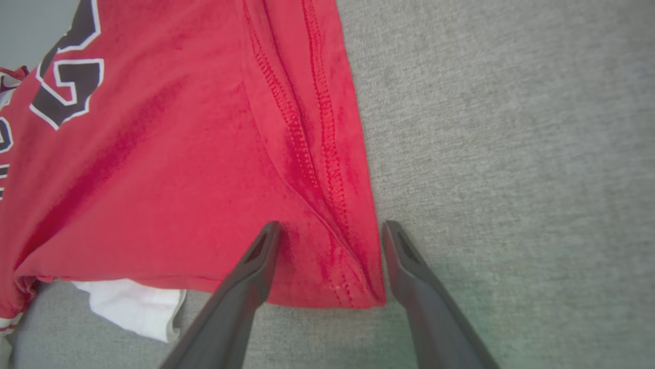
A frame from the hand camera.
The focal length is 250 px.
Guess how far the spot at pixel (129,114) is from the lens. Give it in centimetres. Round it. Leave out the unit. 13
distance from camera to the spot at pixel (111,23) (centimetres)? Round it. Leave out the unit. 14
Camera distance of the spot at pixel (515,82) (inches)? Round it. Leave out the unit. 3
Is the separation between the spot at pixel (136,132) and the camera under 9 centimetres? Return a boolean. False
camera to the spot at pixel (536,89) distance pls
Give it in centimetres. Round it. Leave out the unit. 8
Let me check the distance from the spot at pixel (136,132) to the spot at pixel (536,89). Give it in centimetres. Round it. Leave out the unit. 18
